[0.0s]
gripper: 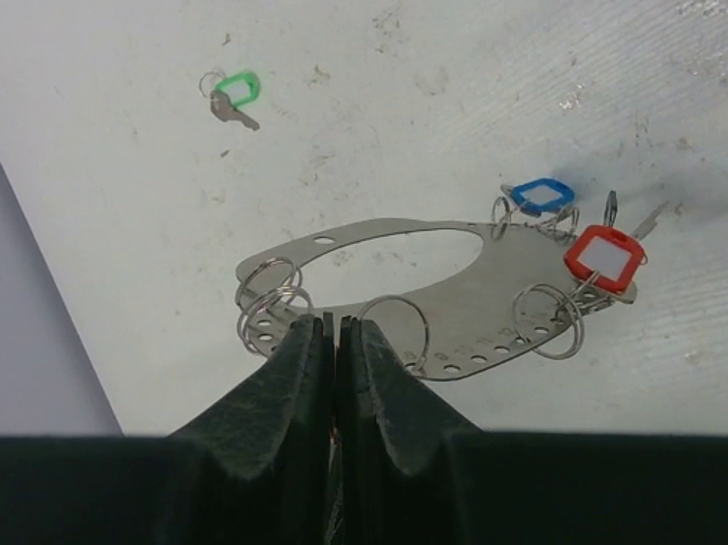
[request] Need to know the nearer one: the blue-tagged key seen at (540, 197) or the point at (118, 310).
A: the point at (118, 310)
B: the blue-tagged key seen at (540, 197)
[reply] B: the blue-tagged key seen at (540, 197)
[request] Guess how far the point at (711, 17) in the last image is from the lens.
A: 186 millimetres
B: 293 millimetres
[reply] B: 293 millimetres
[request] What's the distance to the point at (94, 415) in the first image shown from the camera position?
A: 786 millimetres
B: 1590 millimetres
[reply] A: 786 millimetres
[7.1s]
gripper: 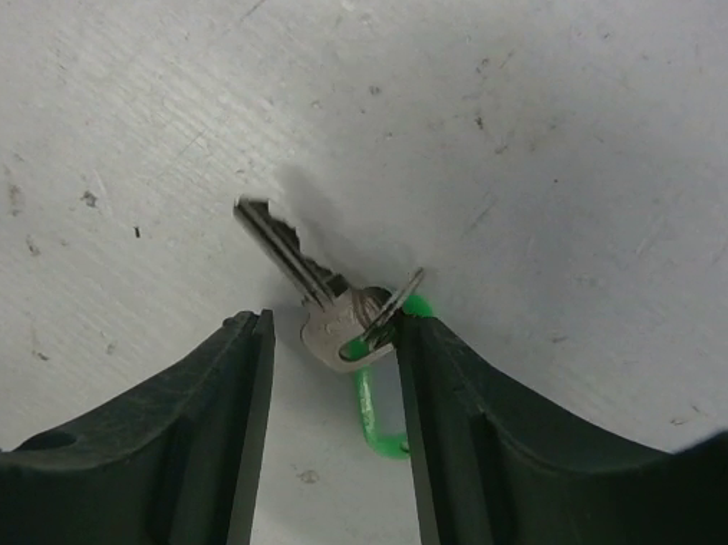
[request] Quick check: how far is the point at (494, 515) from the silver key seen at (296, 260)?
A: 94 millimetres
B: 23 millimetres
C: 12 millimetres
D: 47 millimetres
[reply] A: 94 millimetres
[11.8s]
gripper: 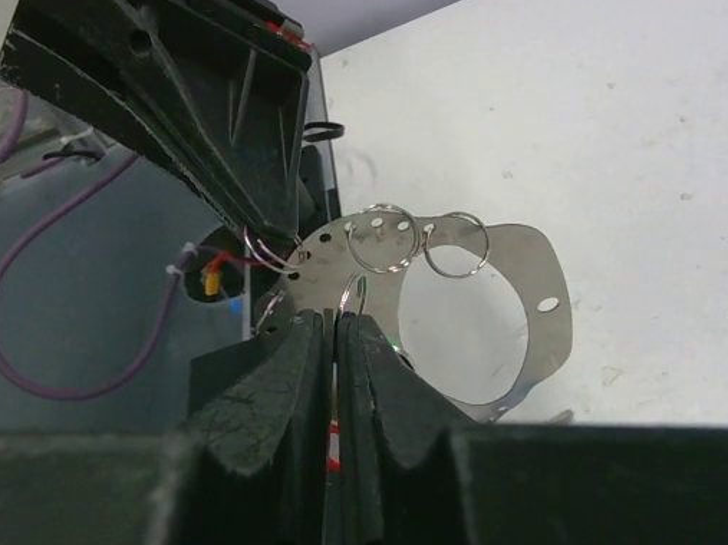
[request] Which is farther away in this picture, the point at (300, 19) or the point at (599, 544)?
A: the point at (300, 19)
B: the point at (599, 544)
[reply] A: the point at (300, 19)
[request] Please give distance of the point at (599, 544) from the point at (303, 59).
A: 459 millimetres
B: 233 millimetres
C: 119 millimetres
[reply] B: 233 millimetres
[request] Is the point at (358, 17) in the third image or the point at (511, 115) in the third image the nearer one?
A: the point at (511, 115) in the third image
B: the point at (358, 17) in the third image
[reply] A: the point at (511, 115) in the third image
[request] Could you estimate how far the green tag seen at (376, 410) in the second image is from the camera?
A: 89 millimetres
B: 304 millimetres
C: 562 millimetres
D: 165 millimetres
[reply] D: 165 millimetres
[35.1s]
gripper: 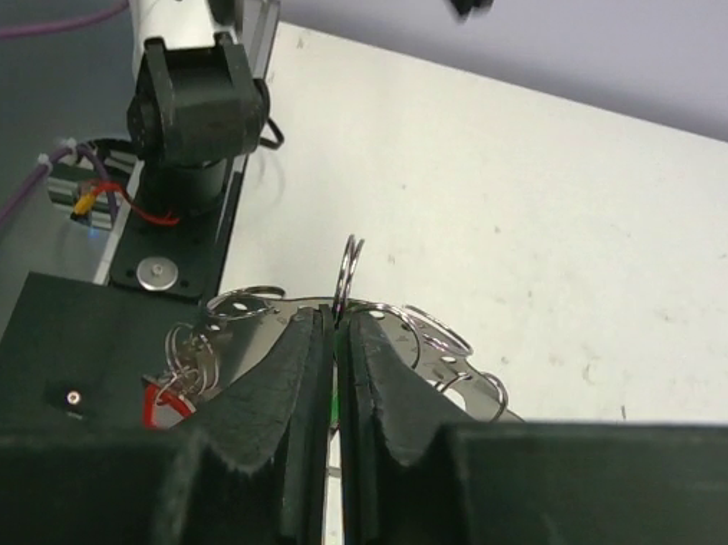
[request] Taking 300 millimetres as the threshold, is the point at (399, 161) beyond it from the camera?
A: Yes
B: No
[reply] A: Yes
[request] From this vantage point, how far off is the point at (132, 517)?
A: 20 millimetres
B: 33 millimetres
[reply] B: 33 millimetres
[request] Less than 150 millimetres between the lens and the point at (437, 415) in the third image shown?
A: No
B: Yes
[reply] B: Yes
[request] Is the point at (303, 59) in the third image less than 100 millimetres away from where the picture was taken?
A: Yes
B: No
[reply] B: No
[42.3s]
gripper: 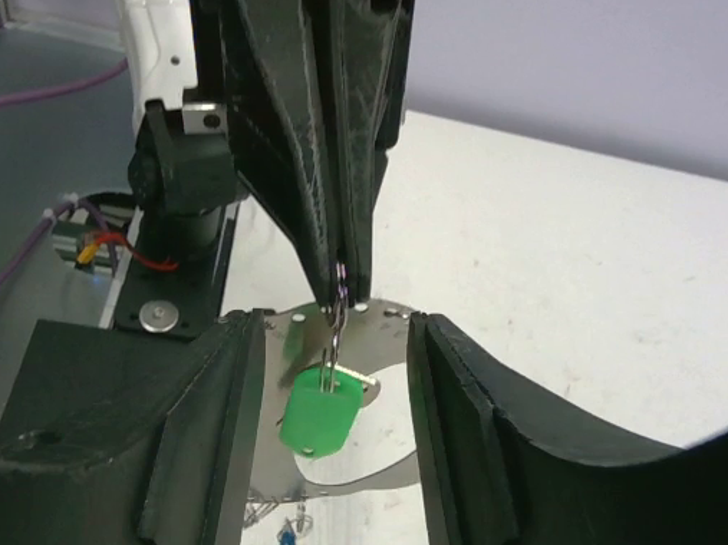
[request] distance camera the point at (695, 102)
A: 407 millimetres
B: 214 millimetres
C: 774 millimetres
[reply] C: 774 millimetres
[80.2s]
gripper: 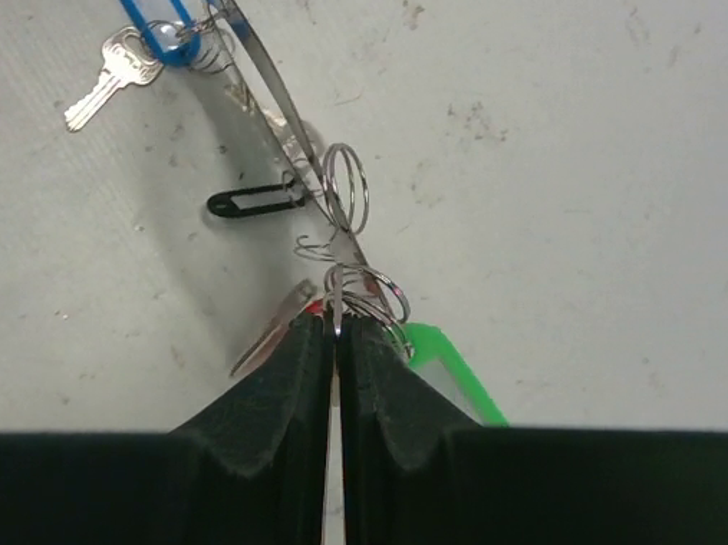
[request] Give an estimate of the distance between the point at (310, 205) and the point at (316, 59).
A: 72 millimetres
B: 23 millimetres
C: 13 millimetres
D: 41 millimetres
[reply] A: 72 millimetres
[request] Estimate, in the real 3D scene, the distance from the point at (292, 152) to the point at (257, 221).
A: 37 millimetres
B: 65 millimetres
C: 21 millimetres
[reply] A: 37 millimetres
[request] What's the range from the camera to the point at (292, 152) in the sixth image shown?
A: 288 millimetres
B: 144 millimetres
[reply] A: 288 millimetres
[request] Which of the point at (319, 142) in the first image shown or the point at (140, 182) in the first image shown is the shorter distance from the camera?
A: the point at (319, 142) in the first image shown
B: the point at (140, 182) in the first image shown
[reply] A: the point at (319, 142) in the first image shown
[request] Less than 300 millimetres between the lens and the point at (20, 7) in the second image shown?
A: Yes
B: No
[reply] A: Yes
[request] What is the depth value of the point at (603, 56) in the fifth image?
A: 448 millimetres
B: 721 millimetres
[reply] B: 721 millimetres
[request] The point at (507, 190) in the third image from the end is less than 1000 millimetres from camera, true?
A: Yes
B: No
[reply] A: Yes
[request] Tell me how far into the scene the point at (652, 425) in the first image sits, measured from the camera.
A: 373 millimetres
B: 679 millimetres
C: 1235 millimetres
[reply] A: 373 millimetres
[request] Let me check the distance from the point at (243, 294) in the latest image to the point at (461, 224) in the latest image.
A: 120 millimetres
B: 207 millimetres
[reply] A: 120 millimetres
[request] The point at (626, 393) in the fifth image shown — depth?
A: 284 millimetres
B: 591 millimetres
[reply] B: 591 millimetres
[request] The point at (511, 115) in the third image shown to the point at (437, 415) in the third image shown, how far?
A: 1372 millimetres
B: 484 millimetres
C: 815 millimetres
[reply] B: 484 millimetres
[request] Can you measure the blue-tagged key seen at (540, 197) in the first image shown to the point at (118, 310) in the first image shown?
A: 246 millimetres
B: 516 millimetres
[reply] B: 516 millimetres
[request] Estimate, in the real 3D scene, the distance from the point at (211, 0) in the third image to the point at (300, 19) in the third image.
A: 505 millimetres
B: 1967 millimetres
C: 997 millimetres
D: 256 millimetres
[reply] A: 505 millimetres
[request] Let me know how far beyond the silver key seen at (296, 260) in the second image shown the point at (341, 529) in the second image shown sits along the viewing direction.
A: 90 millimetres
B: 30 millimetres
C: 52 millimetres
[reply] B: 30 millimetres
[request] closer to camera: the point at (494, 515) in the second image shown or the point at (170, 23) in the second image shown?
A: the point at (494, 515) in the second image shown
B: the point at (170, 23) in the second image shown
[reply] A: the point at (494, 515) in the second image shown
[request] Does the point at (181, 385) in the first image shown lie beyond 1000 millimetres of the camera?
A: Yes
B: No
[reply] B: No
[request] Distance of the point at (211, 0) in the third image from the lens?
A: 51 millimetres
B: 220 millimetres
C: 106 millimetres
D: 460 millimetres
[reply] B: 220 millimetres
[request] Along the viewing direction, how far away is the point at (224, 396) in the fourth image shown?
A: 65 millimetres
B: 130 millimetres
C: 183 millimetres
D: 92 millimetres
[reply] D: 92 millimetres
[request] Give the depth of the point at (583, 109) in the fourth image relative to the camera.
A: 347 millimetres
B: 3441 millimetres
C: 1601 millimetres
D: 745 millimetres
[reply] D: 745 millimetres
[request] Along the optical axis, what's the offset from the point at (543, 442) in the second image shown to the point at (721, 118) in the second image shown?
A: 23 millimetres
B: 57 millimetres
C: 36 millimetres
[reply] B: 57 millimetres
